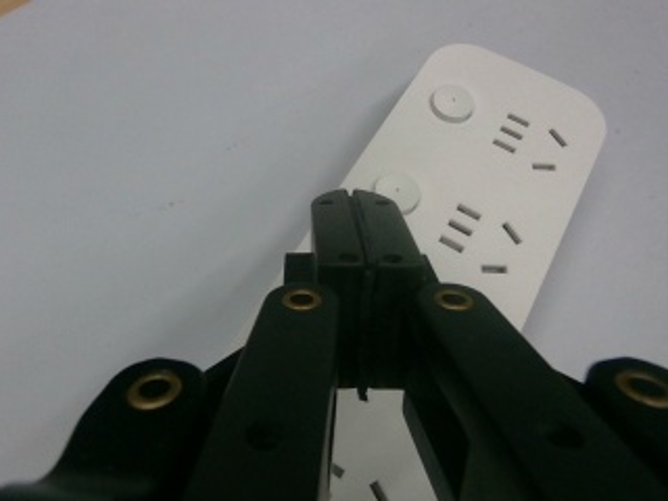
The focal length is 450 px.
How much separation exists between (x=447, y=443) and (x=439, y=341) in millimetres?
15

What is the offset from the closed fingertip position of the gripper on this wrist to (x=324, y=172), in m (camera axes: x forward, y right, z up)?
(0.075, -0.005, 0.027)

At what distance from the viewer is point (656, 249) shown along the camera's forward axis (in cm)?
17.7

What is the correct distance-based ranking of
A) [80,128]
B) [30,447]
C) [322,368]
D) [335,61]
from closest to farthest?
[322,368], [30,447], [80,128], [335,61]

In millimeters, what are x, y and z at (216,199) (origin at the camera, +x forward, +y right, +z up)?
(176, -46, 20)

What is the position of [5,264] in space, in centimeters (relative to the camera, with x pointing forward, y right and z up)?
(16.2, -12.2, -0.5)

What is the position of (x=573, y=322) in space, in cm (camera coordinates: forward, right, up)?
(16.4, 8.5, -2.6)

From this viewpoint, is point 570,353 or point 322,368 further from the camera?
point 570,353

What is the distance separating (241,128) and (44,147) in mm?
82

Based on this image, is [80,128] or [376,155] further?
[80,128]

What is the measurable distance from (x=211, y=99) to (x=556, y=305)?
0.16m

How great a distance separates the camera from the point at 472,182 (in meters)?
0.15

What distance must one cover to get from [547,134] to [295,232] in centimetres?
9.5

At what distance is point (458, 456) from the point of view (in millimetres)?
65

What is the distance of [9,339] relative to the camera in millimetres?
151

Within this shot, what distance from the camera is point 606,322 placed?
6.47 inches

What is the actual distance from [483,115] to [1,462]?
194 millimetres

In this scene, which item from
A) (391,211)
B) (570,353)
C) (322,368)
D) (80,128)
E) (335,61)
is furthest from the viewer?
(335,61)

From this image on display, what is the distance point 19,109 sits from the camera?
190 mm

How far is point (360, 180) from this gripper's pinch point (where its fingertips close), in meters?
0.04

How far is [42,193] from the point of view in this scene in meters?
0.17

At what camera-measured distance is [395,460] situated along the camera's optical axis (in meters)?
0.12

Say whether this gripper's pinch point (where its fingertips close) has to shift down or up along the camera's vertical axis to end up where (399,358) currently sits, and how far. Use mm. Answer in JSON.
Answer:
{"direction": "down", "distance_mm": 25}

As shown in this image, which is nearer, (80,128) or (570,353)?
(570,353)

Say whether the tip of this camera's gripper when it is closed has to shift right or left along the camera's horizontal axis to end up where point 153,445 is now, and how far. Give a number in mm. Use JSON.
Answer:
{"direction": "left", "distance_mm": 22}

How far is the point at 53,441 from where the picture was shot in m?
0.14

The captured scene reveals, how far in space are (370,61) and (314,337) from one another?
0.568 ft
